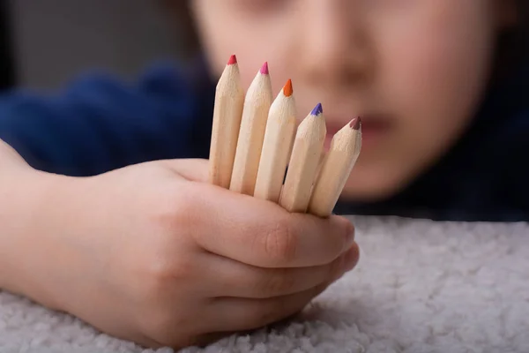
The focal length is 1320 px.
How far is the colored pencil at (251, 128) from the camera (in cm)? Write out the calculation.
Edges: (266, 62), (239, 193)
Physical size across the view ≈ 3.2 cm
Size in the image = √((266 − 239)² + (193 − 62)²) = 134 px
Depth = focal length × physical size ÷ size in the image = 1320 × 3.2 ÷ 134 = 31.5 cm
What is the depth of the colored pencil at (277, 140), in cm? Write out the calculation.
Edges: (289, 79), (267, 199)
Physical size across the view ≈ 2.9 cm
Size in the image = √((289 − 267)² + (199 − 79)²) = 122 px
Depth = focal length × physical size ÷ size in the image = 1320 × 2.9 ÷ 122 = 31.4 cm
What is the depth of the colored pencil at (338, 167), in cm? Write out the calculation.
Edges: (357, 117), (320, 216)
Physical size across the view ≈ 2.5 cm
Size in the image = √((357 − 320)² + (216 − 117)²) = 106 px
Depth = focal length × physical size ÷ size in the image = 1320 × 2.5 ÷ 106 = 31.1 cm
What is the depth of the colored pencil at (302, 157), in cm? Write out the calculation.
Edges: (319, 103), (291, 211)
Physical size across the view ≈ 2.6 cm
Size in the image = √((319 − 291)² + (211 − 103)²) = 112 px
Depth = focal length × physical size ÷ size in the image = 1320 × 2.6 ÷ 112 = 30.6 cm
